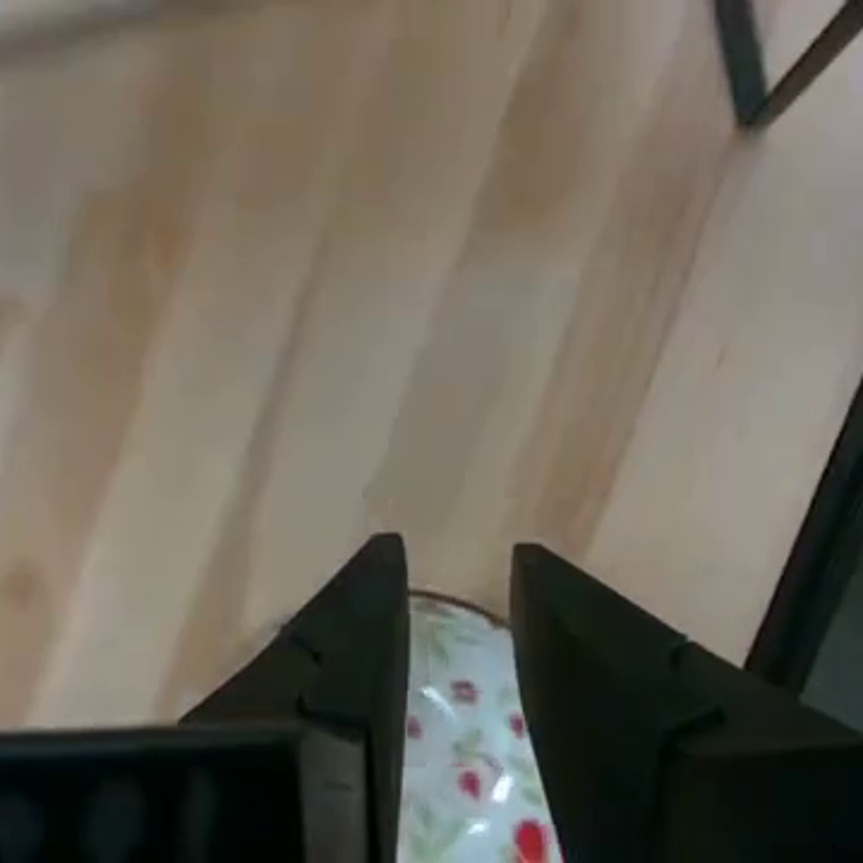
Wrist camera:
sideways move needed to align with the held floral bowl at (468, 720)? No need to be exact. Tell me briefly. Approximately 14mm right.
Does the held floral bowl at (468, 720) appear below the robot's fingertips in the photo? Yes.
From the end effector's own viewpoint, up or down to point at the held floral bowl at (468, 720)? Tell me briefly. I'd say down.
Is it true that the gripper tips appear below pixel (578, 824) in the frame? No.
